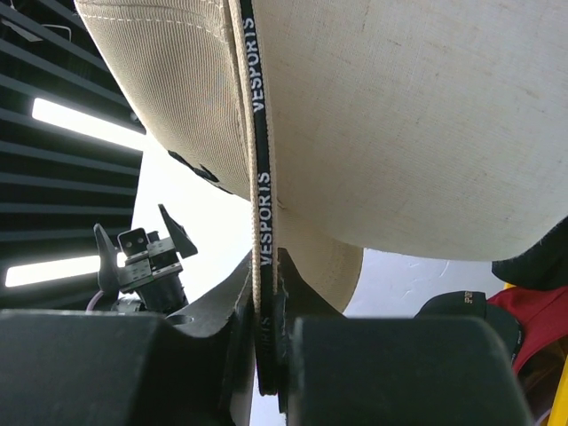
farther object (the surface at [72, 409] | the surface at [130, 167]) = the surface at [130, 167]
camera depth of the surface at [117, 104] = 96.5 in
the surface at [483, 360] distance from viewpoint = 1.3 in
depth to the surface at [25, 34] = 70.9 in
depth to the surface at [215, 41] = 4.1 in
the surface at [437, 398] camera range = 1.2 in
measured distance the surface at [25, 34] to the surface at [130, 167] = 38.5 in
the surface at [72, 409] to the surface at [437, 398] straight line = 1.2 in
